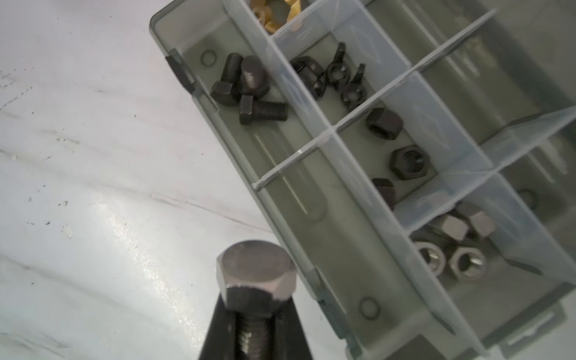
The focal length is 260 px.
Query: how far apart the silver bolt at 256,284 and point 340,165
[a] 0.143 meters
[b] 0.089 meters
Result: [a] 0.143 meters
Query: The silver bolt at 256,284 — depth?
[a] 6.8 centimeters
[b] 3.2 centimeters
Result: [a] 6.8 centimeters
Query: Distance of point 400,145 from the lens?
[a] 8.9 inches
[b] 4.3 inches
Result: [a] 8.9 inches
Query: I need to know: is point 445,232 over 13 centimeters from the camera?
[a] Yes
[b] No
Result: [a] Yes
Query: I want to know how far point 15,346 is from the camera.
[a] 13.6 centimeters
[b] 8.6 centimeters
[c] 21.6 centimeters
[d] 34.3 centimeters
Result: [c] 21.6 centimeters
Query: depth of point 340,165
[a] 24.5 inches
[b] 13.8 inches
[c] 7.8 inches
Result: [c] 7.8 inches
